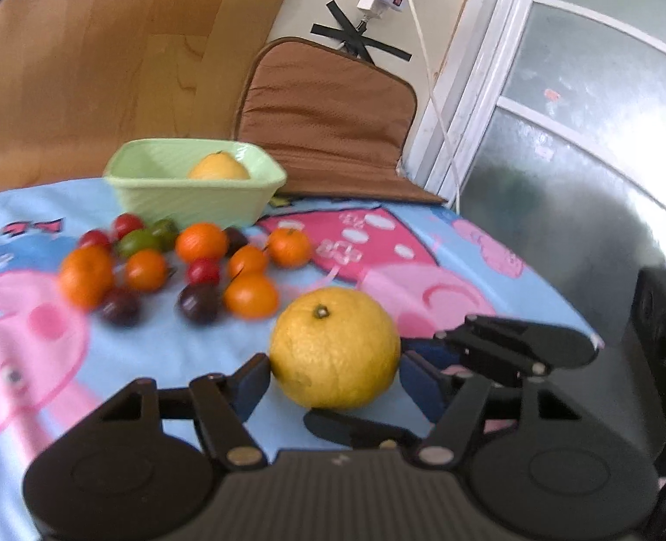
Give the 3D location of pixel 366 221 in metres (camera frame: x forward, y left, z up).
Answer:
(0.394, -0.041, 0.060)

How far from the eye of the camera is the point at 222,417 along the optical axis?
0.239ft

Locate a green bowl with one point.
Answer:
(189,203)

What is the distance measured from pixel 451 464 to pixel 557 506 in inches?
0.94

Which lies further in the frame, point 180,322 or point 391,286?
point 391,286

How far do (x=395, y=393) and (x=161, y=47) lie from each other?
47.8cm

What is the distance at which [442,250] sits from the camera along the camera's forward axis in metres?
0.383

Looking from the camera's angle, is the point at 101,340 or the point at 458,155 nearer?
the point at 101,340

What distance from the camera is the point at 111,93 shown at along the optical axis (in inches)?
12.38

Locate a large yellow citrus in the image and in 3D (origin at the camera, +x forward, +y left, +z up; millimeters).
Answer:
(334, 348), at (135, -1, -33)

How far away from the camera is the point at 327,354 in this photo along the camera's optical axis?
0.441ft

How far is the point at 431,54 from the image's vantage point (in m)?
0.564

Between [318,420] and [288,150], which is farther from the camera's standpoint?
[288,150]

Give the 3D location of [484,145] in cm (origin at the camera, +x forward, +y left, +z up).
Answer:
(58.4, -31.2, 26.2)

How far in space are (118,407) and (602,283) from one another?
66.0cm

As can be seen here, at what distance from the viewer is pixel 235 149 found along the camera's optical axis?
0.386 meters

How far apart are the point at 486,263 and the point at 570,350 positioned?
0.920 ft

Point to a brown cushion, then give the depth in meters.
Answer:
(332, 124), 0.534 meters

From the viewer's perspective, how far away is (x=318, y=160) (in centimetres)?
54.6

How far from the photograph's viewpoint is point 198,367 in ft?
0.545
